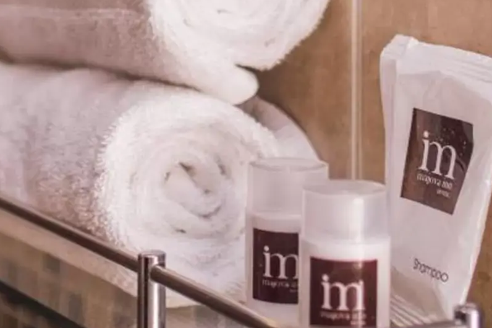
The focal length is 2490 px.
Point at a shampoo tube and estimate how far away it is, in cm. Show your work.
Pixel: (439, 168)
Edge pixels: (428, 320), (447, 49)
Span in pixels = √((447 - 428)² + (320 - 49)²) = 272 px
Real span ≈ 10.1 cm
Distance from the camera = focal length × real span / span in pixels = 2490 × 10.1 / 272 = 92.5 cm
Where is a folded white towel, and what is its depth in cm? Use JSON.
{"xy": [99, 160], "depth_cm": 95.8}
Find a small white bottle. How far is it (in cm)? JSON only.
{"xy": [345, 275], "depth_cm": 87.3}
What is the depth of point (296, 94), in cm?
104.0
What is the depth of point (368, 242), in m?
0.875
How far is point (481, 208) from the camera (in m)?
0.905
